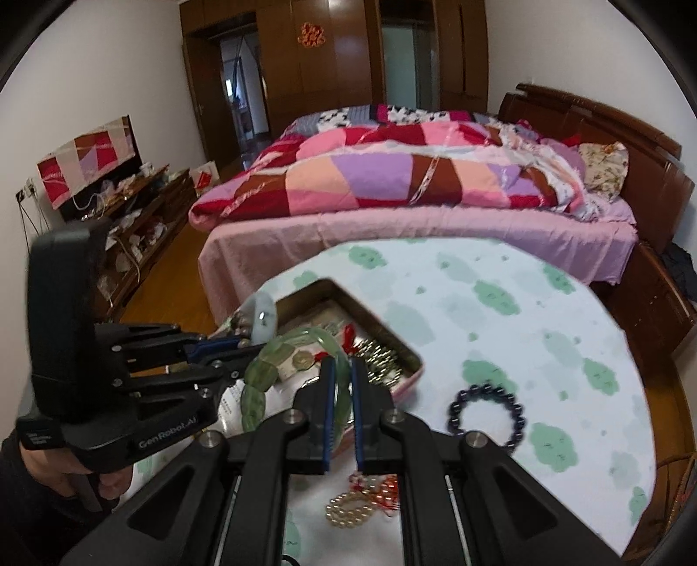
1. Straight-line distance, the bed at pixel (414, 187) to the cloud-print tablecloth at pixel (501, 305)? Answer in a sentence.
The straight-line distance between the bed at pixel (414, 187) and the cloud-print tablecloth at pixel (501, 305) is 22.6in.
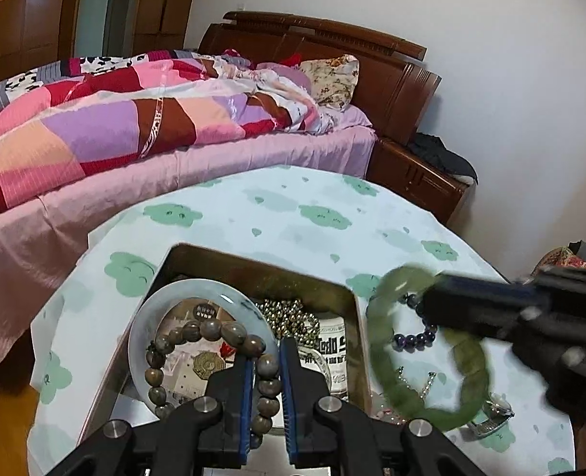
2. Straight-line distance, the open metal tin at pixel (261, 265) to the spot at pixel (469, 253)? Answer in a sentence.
The straight-line distance between the open metal tin at pixel (261, 265) and the spot at pixel (469, 253) is 14.7in.
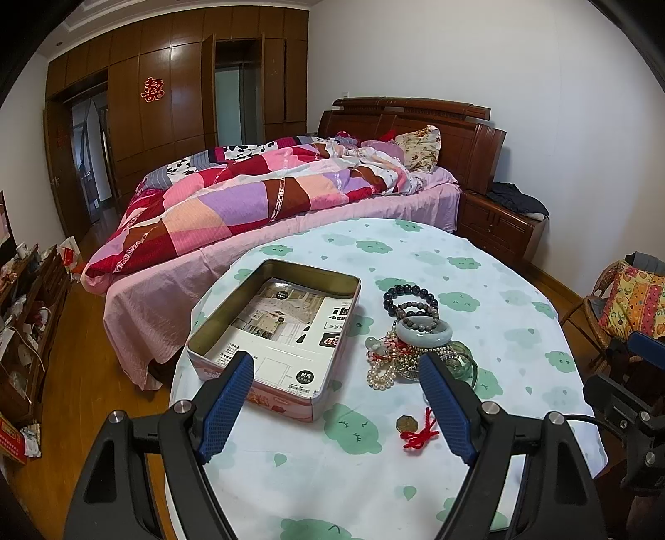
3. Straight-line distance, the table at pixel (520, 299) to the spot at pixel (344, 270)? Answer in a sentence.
The straight-line distance between the table at pixel (520, 299) and the spot at pixel (344, 270) is 12.7in.
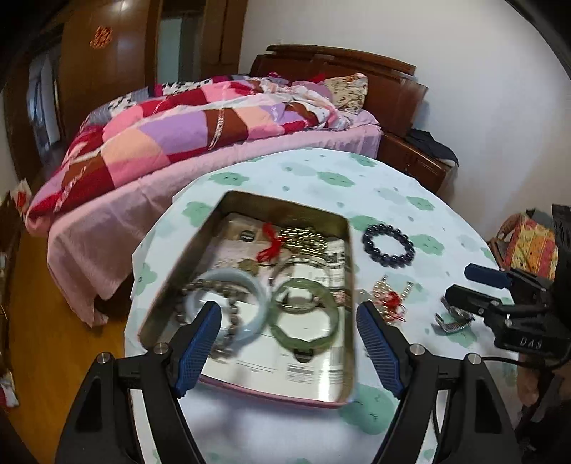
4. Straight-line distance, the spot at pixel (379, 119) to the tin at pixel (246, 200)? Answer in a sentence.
The straight-line distance between the spot at pixel (379, 119) and the tin at pixel (246, 200) is 62.3in.
